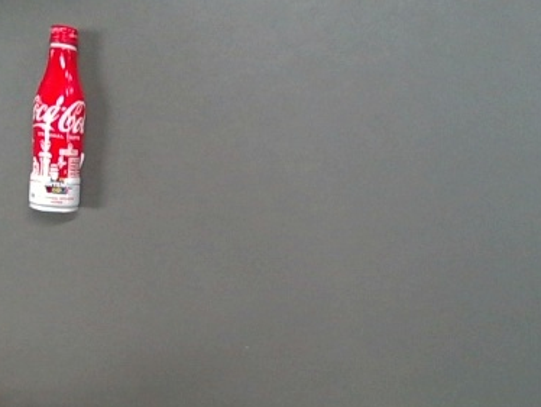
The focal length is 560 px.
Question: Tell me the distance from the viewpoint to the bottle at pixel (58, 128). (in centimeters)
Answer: 57.4 cm.

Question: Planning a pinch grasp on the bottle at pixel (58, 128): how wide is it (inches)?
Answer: 2.0 in.

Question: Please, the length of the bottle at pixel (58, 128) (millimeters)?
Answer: 189 mm.

